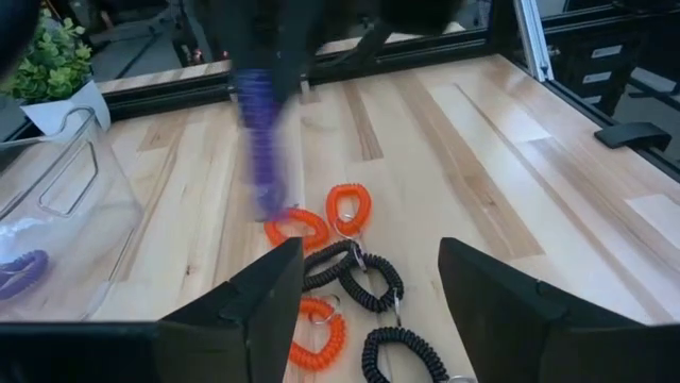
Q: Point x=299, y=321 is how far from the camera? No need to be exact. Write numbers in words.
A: Twenty-five centimetres
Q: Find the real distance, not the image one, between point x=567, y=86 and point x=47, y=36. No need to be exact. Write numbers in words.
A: Seventy-seven centimetres
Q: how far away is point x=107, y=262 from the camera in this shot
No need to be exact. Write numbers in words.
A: Thirty-one centimetres
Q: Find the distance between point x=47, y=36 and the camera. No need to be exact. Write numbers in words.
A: Forty-two centimetres
